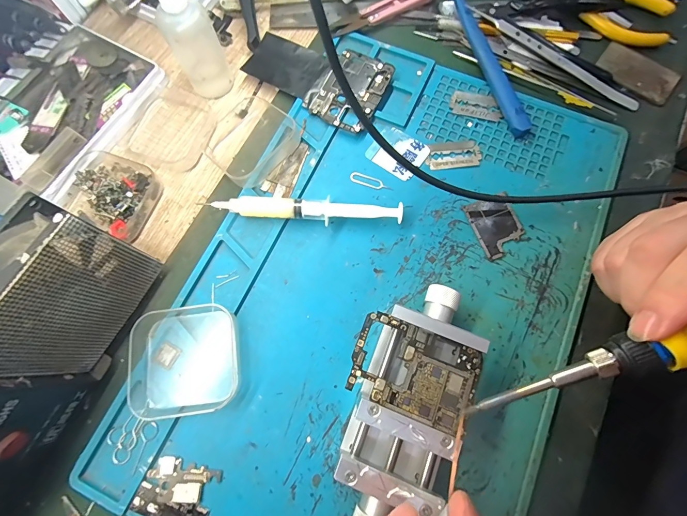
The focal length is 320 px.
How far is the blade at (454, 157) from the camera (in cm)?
24.7
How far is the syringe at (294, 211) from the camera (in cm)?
22.9
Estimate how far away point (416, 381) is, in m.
0.179
